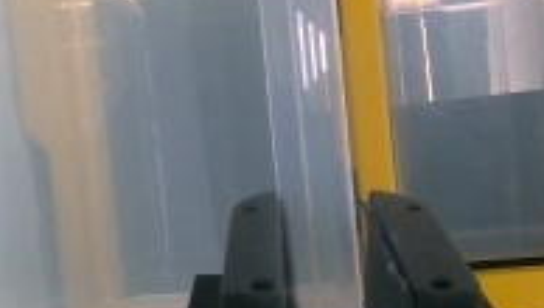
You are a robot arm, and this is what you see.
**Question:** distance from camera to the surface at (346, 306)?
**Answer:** 8.4 centimetres

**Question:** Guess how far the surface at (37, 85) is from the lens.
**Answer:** 16.6 centimetres

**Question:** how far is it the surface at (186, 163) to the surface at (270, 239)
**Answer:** 8.9 centimetres

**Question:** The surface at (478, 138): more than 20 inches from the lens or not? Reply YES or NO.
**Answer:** NO

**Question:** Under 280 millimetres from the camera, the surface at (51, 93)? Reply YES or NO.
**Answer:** YES

